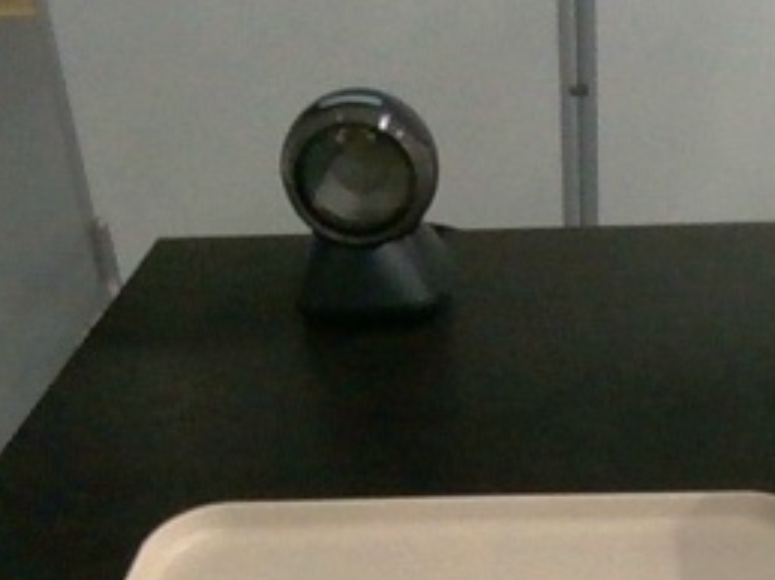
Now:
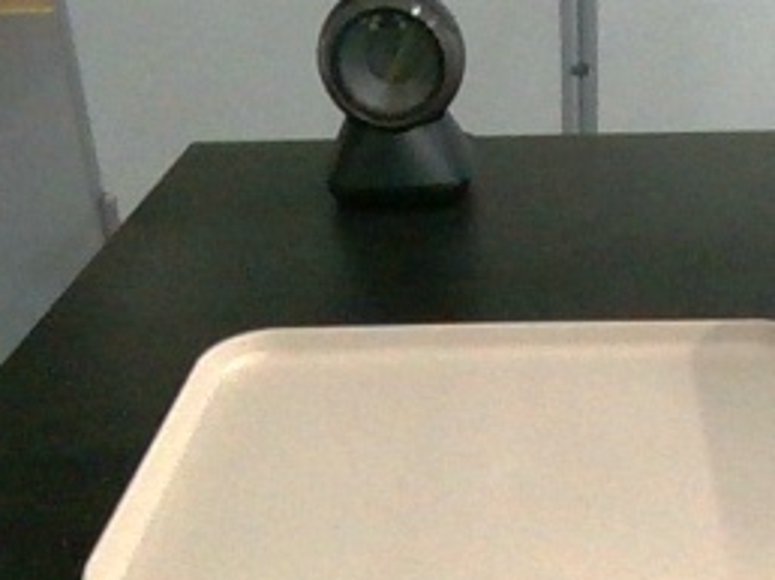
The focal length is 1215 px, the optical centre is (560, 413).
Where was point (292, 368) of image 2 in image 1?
[244, 552]
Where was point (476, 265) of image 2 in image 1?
[451, 404]
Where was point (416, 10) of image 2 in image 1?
[383, 122]
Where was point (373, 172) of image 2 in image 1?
[344, 292]
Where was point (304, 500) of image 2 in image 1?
out of view
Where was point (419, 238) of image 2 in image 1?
[390, 368]
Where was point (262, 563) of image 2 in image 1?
out of view
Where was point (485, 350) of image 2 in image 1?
[453, 524]
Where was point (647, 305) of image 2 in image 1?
[630, 460]
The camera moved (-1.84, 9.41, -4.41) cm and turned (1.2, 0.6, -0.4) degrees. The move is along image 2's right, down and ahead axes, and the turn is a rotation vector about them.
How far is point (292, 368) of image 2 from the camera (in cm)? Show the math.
In image 1: (244, 552)
Lens distortion: small
Without the rotation = (244, 552) rotated by (-1.2, -0.6, 0.4) degrees = (228, 576)
Parallax in y = 576 - 368 = 208 px
Pixels from centre = 576 - 413 = 163 px
Depth = (focal length * move down - pixels from centre * move ahead) / parallax = (1215 * 9.41 - 163 * (-4.41)) / 208 = (11433.15 - (-718.83)) / 208 = 12151.98 / 208 = 58.4 cm
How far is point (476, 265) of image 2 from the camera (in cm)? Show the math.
In image 1: (451, 404)
Lens distortion: small
Without the rotation = (451, 404) rotated by (-1.2, -0.6, 0.4) degrees = (438, 429)
Parallax in y = 429 - 265 = 164 px
Pixels from centre = 429 - 413 = 16 px
Depth = (focal length * move down - pixels from centre * move ahead) / parallax = (1215 * 9.41 - 16 * (-4.41)) / 164 = (11433.15 - (-70.56)) / 164 = 11503.71 / 164 = 70.1 cm
